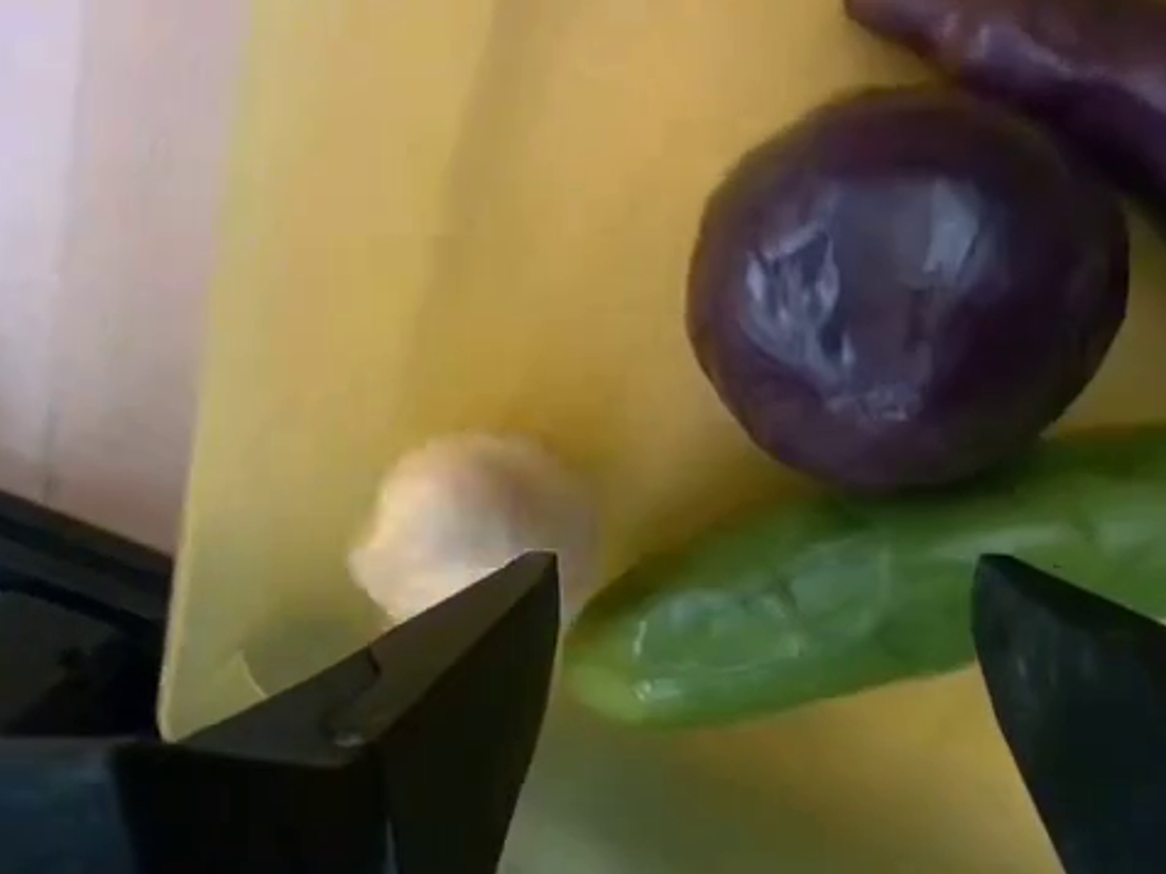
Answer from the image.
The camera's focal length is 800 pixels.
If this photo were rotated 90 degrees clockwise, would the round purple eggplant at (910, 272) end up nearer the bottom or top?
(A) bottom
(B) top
A
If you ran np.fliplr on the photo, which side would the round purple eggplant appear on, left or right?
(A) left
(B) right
A
